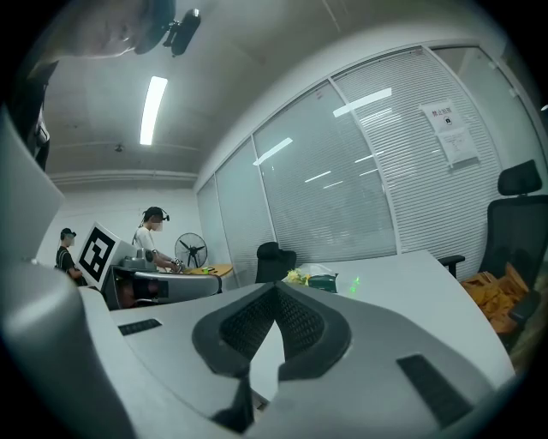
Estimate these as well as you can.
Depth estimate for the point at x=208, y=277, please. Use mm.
It's about 137 mm away.

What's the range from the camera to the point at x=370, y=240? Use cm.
The point at x=370, y=240 sits about 82.0 cm away.

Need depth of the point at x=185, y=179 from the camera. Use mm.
Approximately 2599 mm.

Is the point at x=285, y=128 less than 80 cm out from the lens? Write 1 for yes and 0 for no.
0

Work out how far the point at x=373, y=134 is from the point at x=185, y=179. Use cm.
I'd say 340.6 cm.

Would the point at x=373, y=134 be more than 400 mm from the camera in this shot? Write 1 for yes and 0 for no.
1

